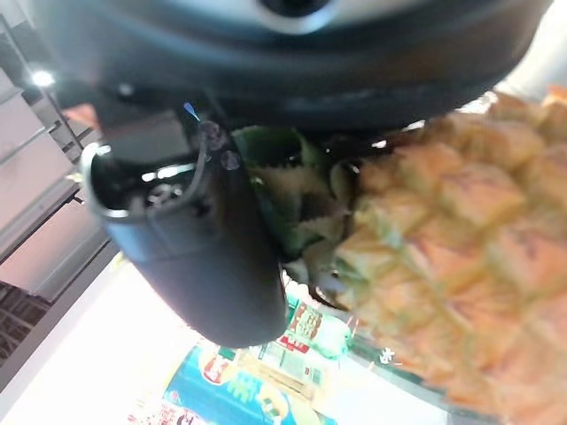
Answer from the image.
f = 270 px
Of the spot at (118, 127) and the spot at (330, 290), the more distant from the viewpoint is the spot at (330, 290).
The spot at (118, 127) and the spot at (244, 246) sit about 4 centimeters from each other.
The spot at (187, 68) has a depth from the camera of 5 centimeters.
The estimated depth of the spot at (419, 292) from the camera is 6 centimeters.
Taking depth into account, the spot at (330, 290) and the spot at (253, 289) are 2 centimeters apart.
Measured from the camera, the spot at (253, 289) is 8 centimeters away.
